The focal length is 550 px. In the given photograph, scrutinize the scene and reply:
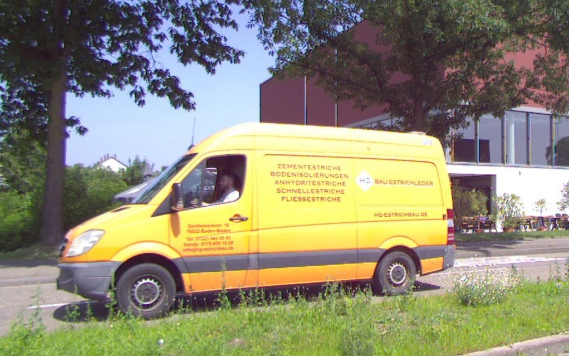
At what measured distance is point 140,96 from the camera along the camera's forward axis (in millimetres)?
16152

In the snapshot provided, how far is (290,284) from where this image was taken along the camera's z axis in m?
9.60

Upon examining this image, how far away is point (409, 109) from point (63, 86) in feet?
38.4

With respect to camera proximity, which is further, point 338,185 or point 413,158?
point 413,158

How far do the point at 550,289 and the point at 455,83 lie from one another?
12.9 meters

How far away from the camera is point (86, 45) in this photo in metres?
16.8

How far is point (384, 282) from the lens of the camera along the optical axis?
9.44 m

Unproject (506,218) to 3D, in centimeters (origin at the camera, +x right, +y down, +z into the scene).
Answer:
(1123, 198, 2632)

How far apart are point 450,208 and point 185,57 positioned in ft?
34.1

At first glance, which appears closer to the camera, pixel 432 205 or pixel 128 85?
pixel 432 205

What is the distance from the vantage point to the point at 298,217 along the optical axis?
7.98 metres

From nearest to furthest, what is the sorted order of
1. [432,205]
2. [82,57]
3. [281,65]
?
[432,205], [82,57], [281,65]

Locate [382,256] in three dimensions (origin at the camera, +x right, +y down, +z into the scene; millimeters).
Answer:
(1526, 1177, 8399)

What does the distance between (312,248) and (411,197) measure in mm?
1882

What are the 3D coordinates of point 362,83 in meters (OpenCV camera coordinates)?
(3.24, -3.72, 22.39)

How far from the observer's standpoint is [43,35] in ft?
49.1

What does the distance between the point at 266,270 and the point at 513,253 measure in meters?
10.0

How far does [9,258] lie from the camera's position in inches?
575

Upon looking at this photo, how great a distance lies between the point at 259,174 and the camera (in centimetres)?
800

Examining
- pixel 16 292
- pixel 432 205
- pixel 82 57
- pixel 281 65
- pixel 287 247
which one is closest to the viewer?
pixel 287 247

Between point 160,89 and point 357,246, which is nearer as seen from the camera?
point 357,246

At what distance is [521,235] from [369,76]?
827cm

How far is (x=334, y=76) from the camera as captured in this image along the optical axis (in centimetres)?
2012
